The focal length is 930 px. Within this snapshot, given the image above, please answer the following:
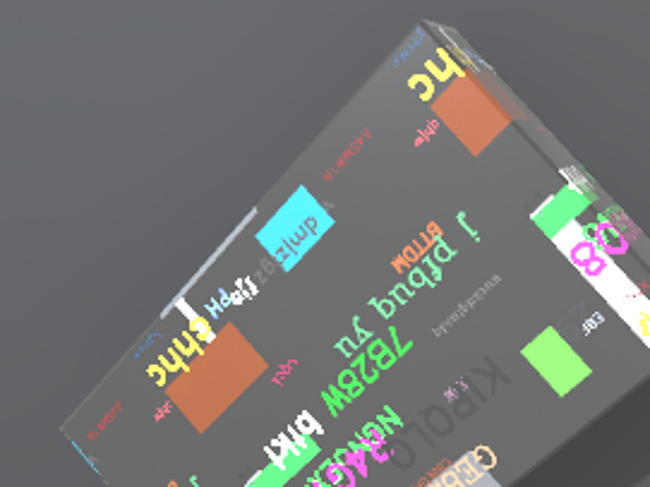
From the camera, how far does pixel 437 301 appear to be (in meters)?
0.17

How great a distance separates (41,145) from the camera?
0.23 meters

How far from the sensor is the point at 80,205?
23.1 cm

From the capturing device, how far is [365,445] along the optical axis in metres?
0.18

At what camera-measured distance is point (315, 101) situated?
0.661ft

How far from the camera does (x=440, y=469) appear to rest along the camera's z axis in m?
0.17

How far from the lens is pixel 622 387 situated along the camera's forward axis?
0.521 feet
